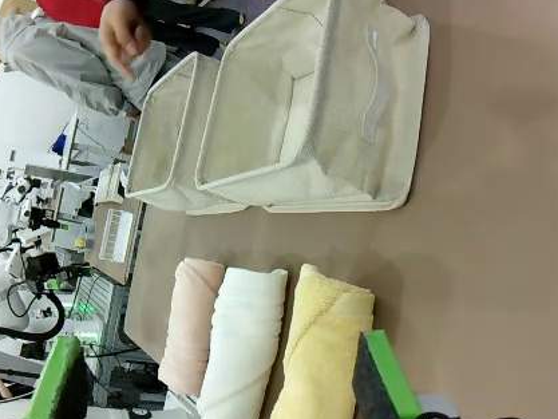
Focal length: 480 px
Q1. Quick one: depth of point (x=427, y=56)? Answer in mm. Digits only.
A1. 486

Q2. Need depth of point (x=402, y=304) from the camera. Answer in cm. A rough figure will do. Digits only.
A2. 45

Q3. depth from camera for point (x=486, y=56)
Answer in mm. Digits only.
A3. 417

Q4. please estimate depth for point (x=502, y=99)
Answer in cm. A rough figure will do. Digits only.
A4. 39

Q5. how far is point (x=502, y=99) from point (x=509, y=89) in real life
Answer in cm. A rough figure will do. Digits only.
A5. 1

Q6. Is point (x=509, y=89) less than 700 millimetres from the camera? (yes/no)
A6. yes

